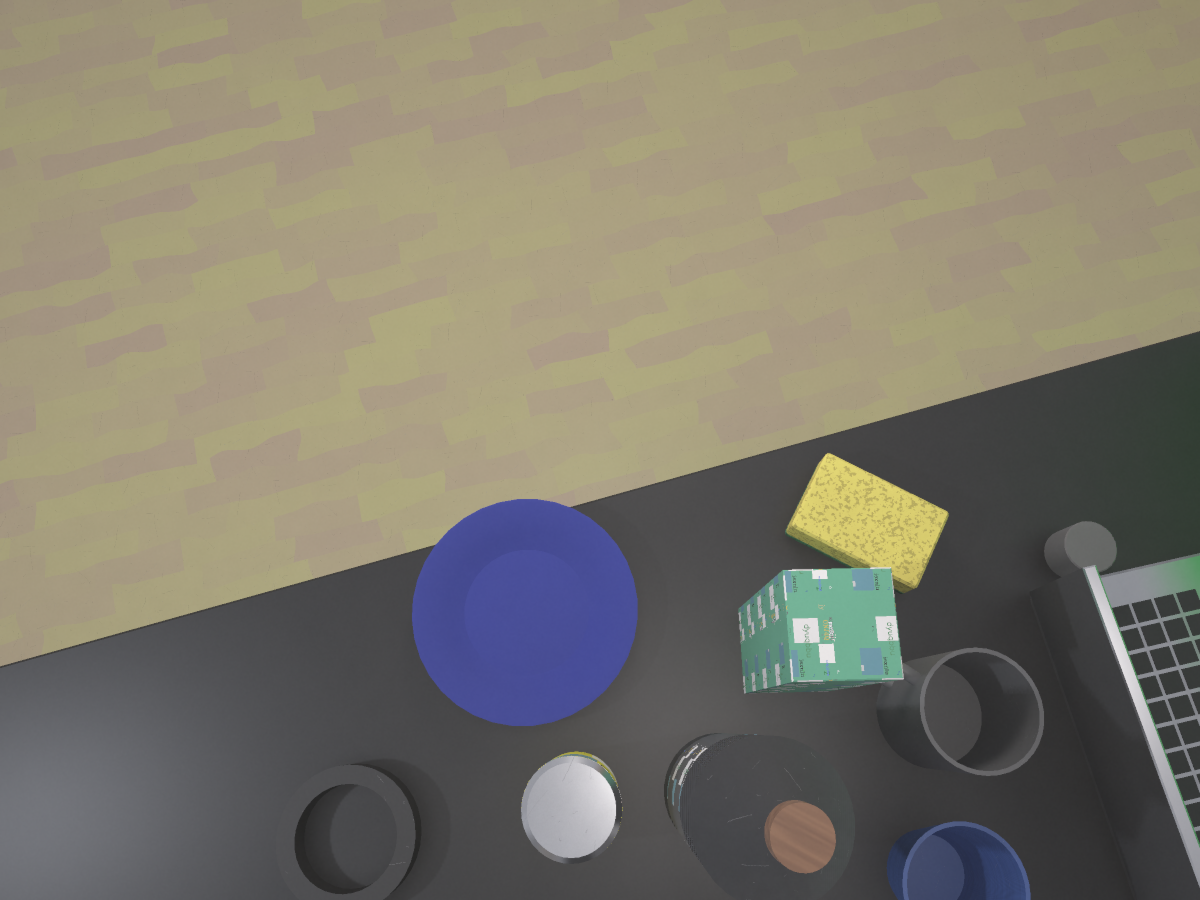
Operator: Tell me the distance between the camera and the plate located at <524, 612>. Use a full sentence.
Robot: Measured from the camera, the plate located at <524, 612> is 762mm away.
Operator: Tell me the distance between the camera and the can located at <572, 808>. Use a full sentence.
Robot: Measured from the camera, the can located at <572, 808> is 609mm away.
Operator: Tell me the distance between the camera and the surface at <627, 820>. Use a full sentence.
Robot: Measured from the camera, the surface at <627, 820> is 720mm away.
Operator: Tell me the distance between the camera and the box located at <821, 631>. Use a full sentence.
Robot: Measured from the camera, the box located at <821, 631> is 565mm away.
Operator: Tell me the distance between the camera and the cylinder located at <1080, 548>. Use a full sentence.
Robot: Measured from the camera, the cylinder located at <1080, 548> is 741mm away.
